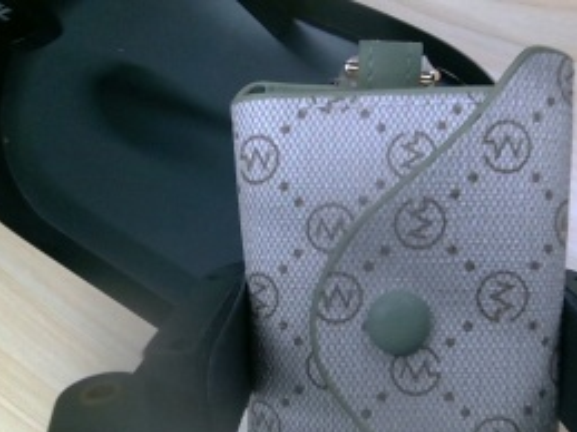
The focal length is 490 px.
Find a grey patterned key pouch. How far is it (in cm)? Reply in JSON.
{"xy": [404, 183], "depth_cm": 7.6}
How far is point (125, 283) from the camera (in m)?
0.23
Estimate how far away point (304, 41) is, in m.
0.22
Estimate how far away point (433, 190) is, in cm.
7.6
